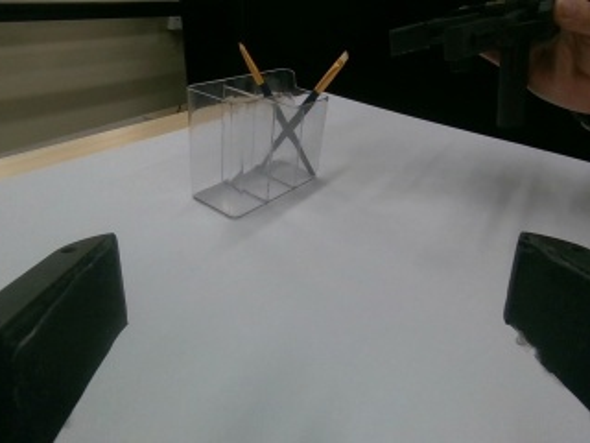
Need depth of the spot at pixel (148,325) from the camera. 9.2 in
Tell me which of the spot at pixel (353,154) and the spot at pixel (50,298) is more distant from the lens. the spot at pixel (353,154)
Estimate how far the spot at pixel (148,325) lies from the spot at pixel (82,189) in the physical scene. 7.4 in
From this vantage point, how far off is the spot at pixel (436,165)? 19.1 in
